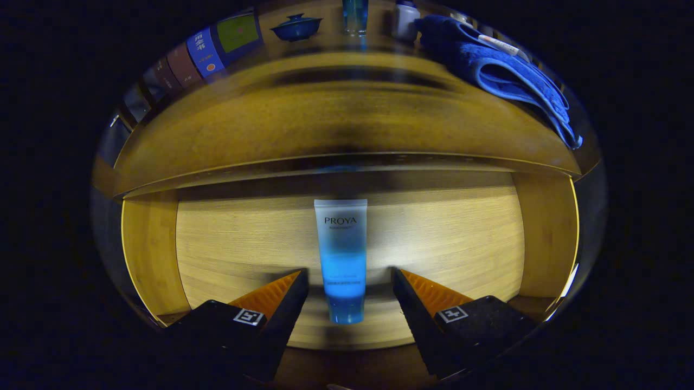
From the lens, the drawer at x=217, y=244 is about 16.1 centimeters away.
The range from the camera to pixel x=342, y=246 is 12.8 centimeters.
The camera is separated from pixel x=388, y=221 by 16.2 centimeters.
Measured from the camera, the tube at x=341, y=254 is 12.9 centimeters away.
Measured from the camera, pixel x=235, y=262 is 15.7 centimeters away.
Taking pixel x=436, y=290 as the reference, pixel x=311, y=206 is farther away by 6.6 centimeters.
The distance between the lens and pixel x=223, y=294 is 15.0 centimeters.
